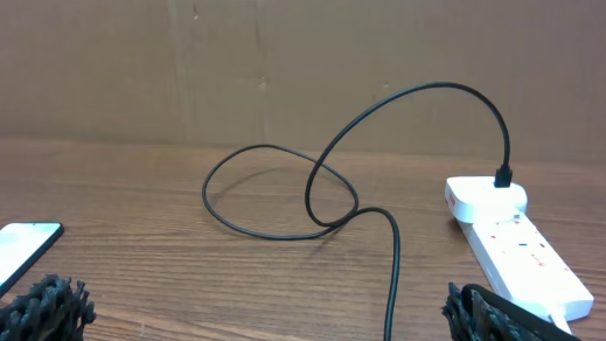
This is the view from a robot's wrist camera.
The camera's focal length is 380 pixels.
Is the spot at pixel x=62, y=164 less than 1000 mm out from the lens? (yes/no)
Yes.
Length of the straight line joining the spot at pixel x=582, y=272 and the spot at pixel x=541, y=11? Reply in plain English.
It's about 330 mm.
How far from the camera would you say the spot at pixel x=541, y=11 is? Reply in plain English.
Close to 501 mm.
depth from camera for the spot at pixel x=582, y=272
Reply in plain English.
Its depth is about 366 mm.
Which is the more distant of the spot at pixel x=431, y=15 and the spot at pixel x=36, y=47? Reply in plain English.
the spot at pixel x=36, y=47
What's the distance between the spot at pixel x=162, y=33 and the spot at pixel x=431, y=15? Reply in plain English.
They're about 404 mm apart.
